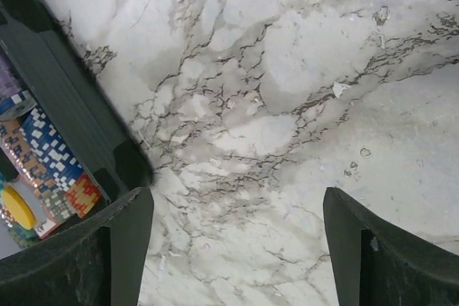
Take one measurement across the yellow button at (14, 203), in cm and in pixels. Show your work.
Real size ≈ 4.9 cm
Edges: (3, 188), (33, 227)
Size in the image = √((33 - 3)² + (227 - 188)²) = 49 px
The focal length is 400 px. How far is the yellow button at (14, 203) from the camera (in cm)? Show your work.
Depth = focal length · real size / size in the image = 400 · 4.9 / 49 = 40.0 cm
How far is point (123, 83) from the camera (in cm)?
32.0
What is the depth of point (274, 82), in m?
0.228
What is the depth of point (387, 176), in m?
0.211
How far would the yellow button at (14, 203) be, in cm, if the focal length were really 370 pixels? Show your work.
Depth = focal length · real size / size in the image = 370 · 4.9 / 49 = 37.0 cm
